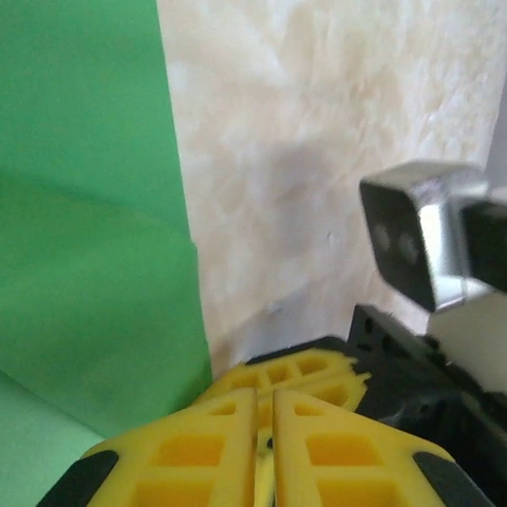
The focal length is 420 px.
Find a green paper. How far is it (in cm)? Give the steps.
Location: (69, 290)
Edges: (23, 385), (92, 201)
Apparent size = sqrt((92 - 23)**2 + (385 - 201)**2) = 197 px
Actual size ~ 4.1 cm
Distance from the camera = focal length * actual size / apparent size = 420 * 4.1 / 197 = 8.7 cm
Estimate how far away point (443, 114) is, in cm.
31.3
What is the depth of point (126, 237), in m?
0.099
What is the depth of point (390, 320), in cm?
16.9
